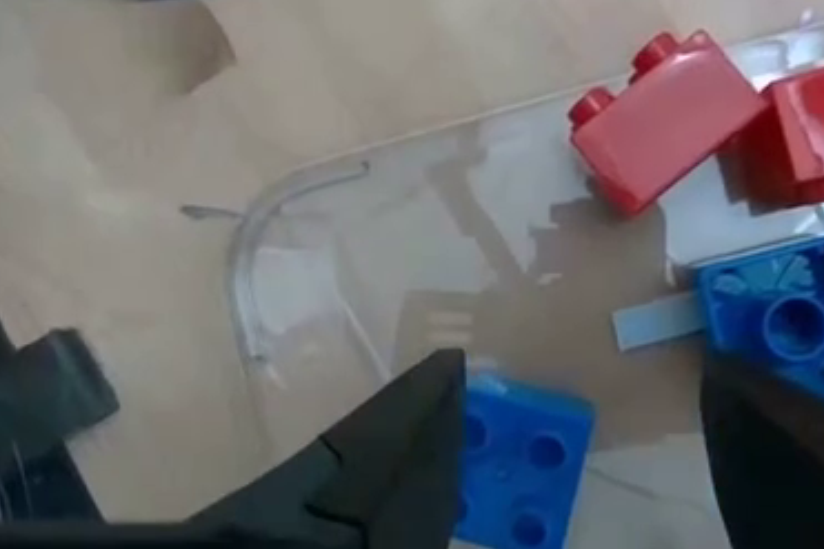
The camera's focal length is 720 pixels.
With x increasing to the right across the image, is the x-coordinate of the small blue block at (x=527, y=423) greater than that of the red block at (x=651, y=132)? no
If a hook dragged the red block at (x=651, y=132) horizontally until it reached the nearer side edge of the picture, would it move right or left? right
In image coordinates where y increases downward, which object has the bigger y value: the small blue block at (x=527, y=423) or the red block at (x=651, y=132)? the small blue block
